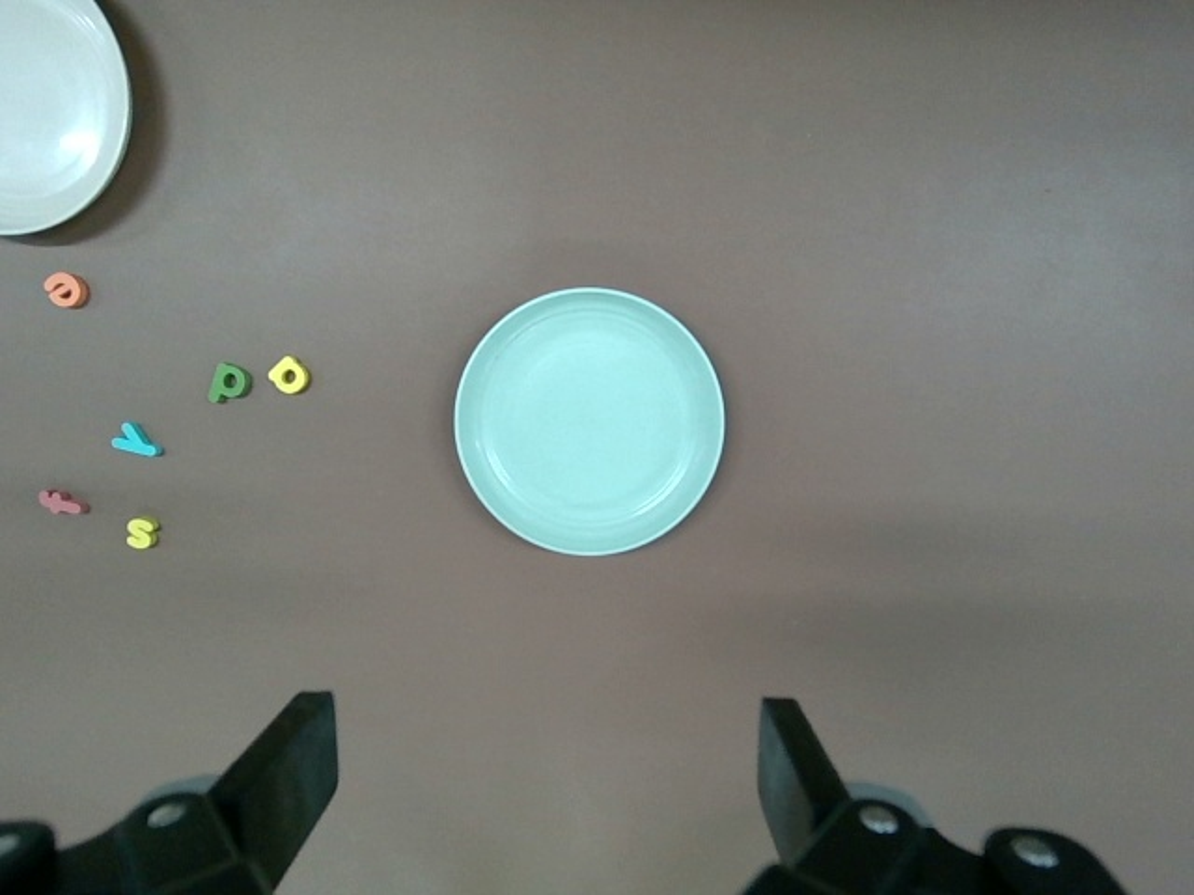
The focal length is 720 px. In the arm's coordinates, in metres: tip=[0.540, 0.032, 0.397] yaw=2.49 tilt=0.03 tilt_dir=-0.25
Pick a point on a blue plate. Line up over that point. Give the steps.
Blue plate: at (590, 411)
Going straight down, the gripper lands at: (596, 462)
Gap right in the image ≈ -0.004 m
Gap up in the image ≈ 0.040 m
Image right, in the arm's axes = (cos(yaw), sin(yaw)) = (cos(2.49), sin(2.49)) = (-0.795, 0.606)
Image up, in the arm's axes = (-sin(yaw), cos(yaw)) = (-0.606, -0.795)
Move = gap right × image right + gap up × image up = -0.004 × (-0.795, 0.606) + 0.040 × (-0.606, -0.795) = (-0.021, -0.034) m
Target = tip + move = (0.540, 0.032) + (-0.021, -0.034) = (0.519, -0.002) m
Distance to move = √((-0.021)² + (-0.034)²) = 0.040 m
Already lined up (within 0.02 m)? 0.040 ≥ 0.02, so no
